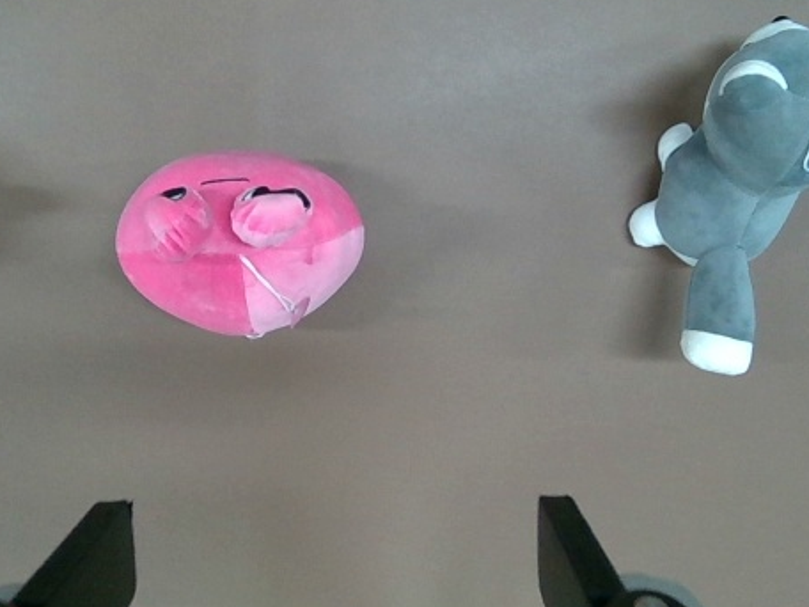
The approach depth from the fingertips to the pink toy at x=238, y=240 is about 31 cm.
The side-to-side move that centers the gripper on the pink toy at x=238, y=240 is 8 cm left.
